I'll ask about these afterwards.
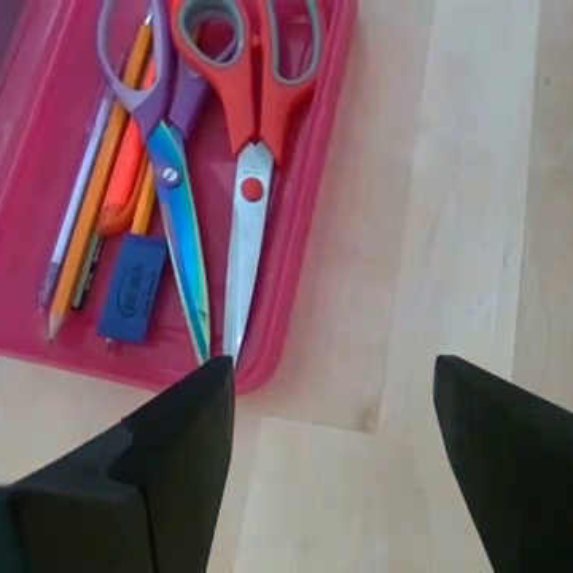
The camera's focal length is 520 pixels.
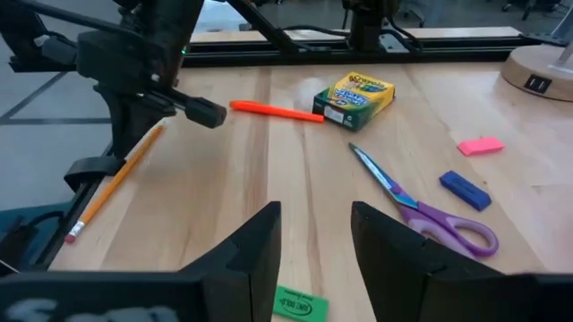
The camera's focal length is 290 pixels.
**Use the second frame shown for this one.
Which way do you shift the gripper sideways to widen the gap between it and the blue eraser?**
Left.

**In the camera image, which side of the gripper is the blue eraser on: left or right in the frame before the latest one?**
Left.

